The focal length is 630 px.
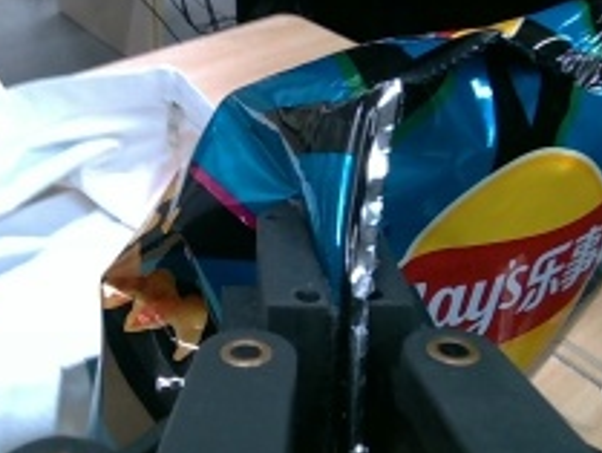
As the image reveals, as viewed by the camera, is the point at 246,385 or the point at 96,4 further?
the point at 96,4

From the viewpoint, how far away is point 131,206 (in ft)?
1.384

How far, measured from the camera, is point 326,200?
0.310 feet

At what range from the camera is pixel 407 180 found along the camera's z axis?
0.371 feet

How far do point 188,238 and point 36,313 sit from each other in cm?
26.6

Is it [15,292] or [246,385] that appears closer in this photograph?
[246,385]

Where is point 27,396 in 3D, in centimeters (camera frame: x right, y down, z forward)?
(-9.7, 6.0, 21.3)

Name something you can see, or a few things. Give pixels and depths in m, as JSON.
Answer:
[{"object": "bag", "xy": [482, 174], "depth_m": 0.121}]

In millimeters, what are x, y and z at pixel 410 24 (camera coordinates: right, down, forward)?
(265, -497, 1557)

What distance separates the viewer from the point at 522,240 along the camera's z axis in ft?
0.444

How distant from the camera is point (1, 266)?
0.375 meters

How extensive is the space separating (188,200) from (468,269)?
0.060m

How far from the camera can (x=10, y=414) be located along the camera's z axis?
0.209 m

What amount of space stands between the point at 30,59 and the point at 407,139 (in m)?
2.025

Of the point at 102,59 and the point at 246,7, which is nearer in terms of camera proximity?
the point at 246,7

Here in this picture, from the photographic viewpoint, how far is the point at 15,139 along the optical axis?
0.388 meters

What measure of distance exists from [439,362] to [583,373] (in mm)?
351

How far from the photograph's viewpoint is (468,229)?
12.6 centimetres
